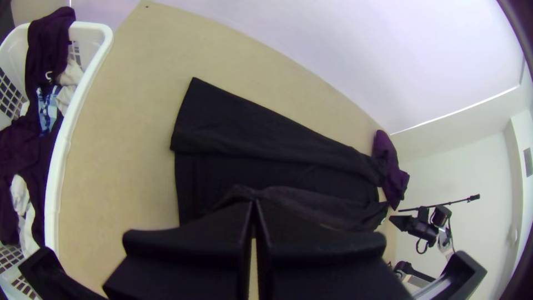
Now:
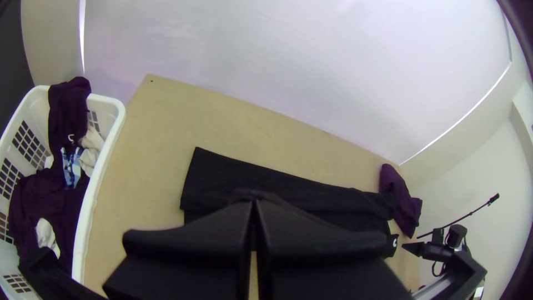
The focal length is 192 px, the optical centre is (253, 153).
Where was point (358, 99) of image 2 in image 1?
[366, 60]
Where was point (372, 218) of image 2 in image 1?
[365, 182]
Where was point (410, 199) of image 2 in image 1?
[399, 171]
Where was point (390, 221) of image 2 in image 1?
[379, 188]
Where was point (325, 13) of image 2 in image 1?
out of view
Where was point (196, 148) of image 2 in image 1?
[193, 79]
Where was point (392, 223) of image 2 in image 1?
[380, 191]
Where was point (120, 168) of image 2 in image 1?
[100, 101]
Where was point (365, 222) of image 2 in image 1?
[358, 184]
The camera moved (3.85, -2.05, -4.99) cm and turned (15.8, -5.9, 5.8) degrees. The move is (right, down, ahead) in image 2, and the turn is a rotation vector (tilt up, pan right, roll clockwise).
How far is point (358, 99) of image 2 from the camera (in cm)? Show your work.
In image 1: (366, 60)
Lens distortion: too large to triangulate
Depth by eye ≈ 65.3 cm
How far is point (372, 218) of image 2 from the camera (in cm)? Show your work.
In image 1: (365, 182)
Lens distortion: too large to triangulate
Depth by eye ≈ 52.0 cm
